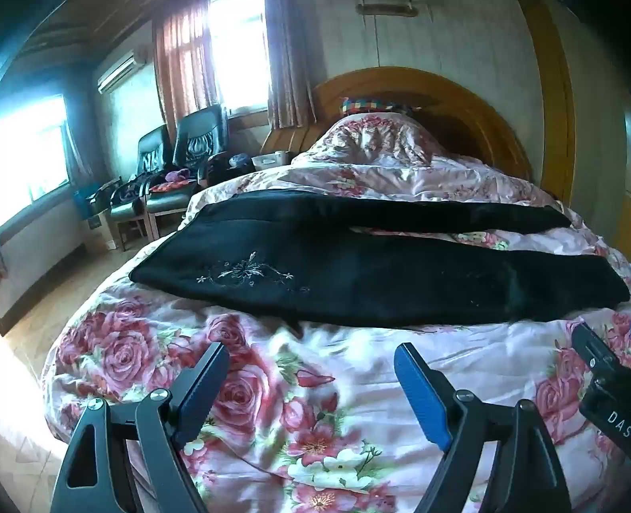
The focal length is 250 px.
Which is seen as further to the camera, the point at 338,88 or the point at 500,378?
the point at 338,88

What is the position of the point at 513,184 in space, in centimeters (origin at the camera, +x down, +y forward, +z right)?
(-24.9, 57.8, 63.9)

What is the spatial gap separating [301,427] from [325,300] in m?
0.149

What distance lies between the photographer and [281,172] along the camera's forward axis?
0.690 meters

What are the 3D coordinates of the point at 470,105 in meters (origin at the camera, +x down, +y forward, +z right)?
(-1.193, 1.344, 1.185)

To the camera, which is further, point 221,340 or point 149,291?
point 149,291

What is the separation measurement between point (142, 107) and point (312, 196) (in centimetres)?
282.5

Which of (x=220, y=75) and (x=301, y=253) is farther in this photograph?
(x=220, y=75)

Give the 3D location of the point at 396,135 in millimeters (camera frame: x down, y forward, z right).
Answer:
(-718, 1263, 473)

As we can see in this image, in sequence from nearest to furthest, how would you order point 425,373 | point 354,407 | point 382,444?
1. point 425,373
2. point 382,444
3. point 354,407

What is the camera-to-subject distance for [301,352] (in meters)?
0.217

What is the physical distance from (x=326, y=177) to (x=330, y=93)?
1.335m

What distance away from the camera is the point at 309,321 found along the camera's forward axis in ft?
0.875

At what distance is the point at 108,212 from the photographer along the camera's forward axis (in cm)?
183.3

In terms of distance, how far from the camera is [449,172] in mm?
647

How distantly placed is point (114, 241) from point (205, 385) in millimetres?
2905

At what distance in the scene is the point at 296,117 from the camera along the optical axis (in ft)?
5.322

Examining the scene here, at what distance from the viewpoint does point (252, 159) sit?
182.5 centimetres

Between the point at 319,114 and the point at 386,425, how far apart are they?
6.323ft

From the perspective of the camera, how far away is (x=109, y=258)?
193.3cm

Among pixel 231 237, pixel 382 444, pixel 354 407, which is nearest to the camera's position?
pixel 382 444

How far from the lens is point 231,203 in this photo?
468 millimetres

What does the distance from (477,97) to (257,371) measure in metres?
2.188
